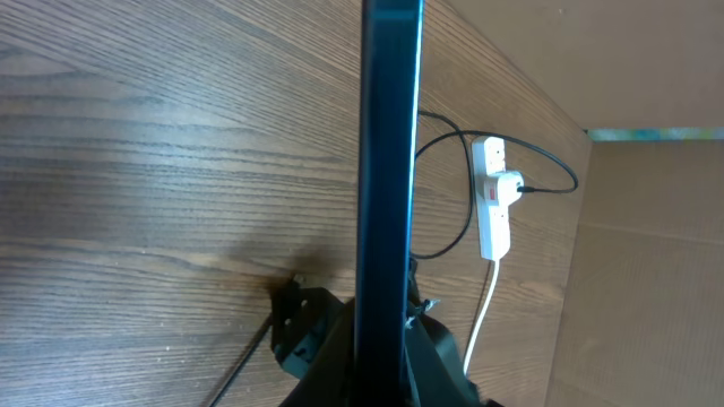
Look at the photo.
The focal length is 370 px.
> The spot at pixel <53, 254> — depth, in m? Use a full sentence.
Seen from the camera, the spot at pixel <53, 254> lies at a depth of 0.257 m.
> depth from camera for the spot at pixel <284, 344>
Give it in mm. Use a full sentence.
The spot at pixel <284, 344> lies at roughly 292 mm from the camera.
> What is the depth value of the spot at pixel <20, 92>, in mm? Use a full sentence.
Measured from the camera, the spot at pixel <20, 92> is 239 mm away.
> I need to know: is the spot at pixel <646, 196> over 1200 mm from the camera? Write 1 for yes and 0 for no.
0
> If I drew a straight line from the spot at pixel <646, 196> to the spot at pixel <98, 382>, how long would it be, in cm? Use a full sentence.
The distance separating the spot at pixel <646, 196> and the spot at pixel <98, 382> is roughly 101.2 cm.
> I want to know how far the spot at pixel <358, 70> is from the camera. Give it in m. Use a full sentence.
The distance from the camera to the spot at pixel <358, 70> is 0.419 m.
